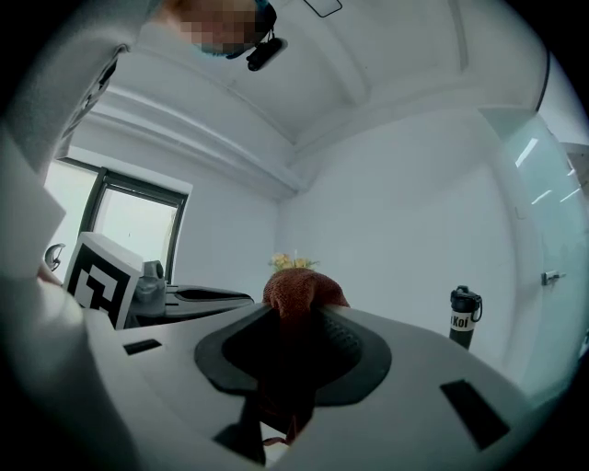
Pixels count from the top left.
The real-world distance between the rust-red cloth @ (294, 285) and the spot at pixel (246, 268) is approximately 145.0 cm.
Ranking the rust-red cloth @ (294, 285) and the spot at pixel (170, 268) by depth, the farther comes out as the spot at pixel (170, 268).
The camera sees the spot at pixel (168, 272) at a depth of 107.9 cm.
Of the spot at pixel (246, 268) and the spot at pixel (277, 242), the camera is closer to the spot at pixel (246, 268).
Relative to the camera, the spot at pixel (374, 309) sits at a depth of 84.1 cm.
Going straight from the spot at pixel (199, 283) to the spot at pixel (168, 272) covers 40.0 cm.
